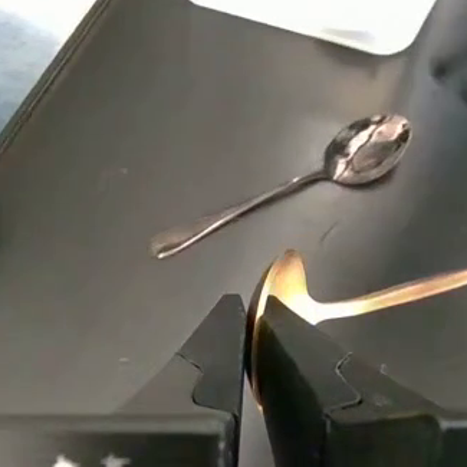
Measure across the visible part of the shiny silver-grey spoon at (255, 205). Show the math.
Real span: about 17.0 cm
Opposite edges: (154, 256), (410, 128)
Span in pixels = sqrt((410 - 154)^2 + (256 - 128)^2) = 286 px
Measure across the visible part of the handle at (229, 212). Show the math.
Real span: about 10.8 cm
Opposite edges: (150, 252), (303, 175)
Span in pixels = sqrt((303 - 150)^2 + (252 - 175)^2) = 171 px
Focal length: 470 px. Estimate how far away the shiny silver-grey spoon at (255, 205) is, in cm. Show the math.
Distance = focal length * real span / span in pixels = 470 * 17.0 / 286 = 27.9 cm
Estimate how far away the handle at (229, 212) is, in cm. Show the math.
Distance = focal length * real span / span in pixels = 470 * 10.8 / 171 = 29.7 cm
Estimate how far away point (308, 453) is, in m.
0.066
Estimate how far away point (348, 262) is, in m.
0.274
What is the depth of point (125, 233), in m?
0.297
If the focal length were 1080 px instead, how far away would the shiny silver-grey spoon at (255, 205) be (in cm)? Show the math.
Distance = focal length * real span / span in pixels = 1080 * 17.0 / 286 = 64.2 cm
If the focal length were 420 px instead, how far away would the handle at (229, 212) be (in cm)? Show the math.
Distance = focal length * real span / span in pixels = 420 * 10.8 / 171 = 26.5 cm
